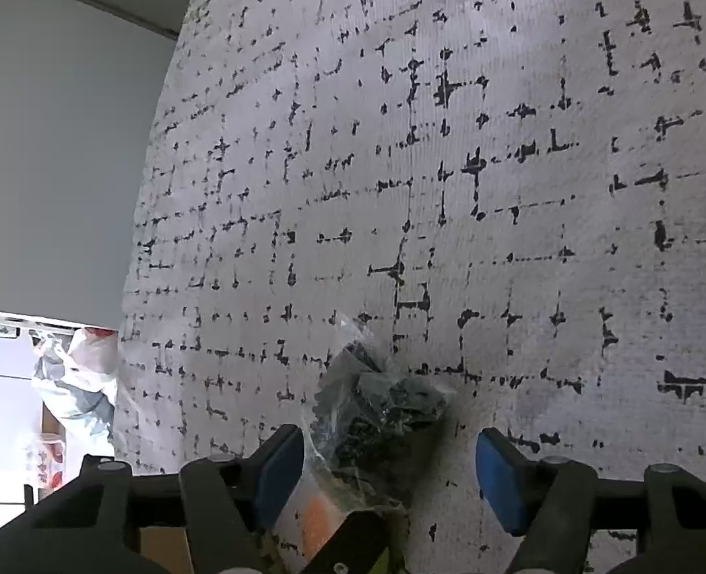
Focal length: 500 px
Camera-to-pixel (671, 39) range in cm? 13.8
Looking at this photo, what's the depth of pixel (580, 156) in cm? 16.3
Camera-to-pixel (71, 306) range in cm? 120.4
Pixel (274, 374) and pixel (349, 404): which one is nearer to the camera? pixel (349, 404)
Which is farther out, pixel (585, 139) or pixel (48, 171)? pixel (48, 171)
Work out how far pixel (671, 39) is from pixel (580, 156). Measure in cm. 5.9
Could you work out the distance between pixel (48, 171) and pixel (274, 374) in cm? 122.0
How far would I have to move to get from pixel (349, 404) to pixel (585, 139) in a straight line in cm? 13.0
